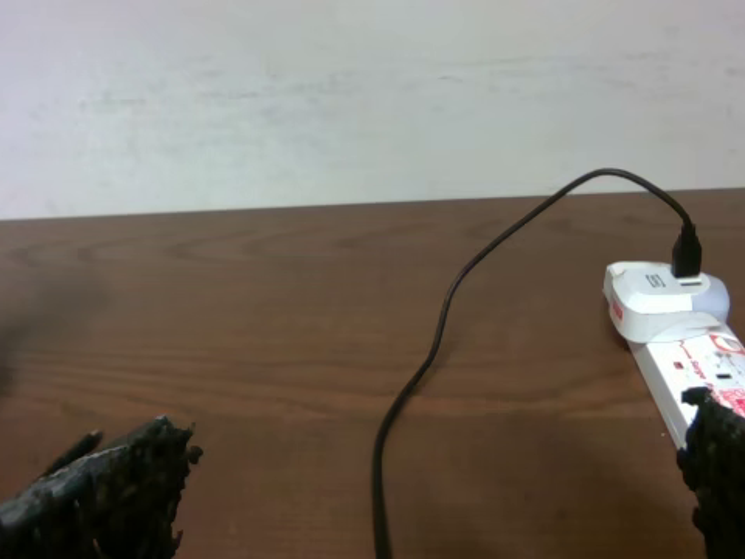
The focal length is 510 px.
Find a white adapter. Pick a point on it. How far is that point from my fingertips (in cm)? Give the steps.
Where the fingertips would meet: pixel (419, 462), depth ≈ 9.5 cm
White adapter: pixel (668, 311), depth ≈ 32.0 cm
Forward = object depth - fingertip depth = 32.0 - 9.5 = 22.5 cm
Right of the fingertips ≈ 15.8 cm
Down from the fingertips ≈ -1.3 cm
Total distance = sqrt(forward^2 + right^2 + down^2) = sqrt(22.5^2 + 15.8^2 + (-1.3)^2) = 27.5 cm
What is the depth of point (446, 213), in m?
0.584
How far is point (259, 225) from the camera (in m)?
0.595
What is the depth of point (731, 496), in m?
0.082
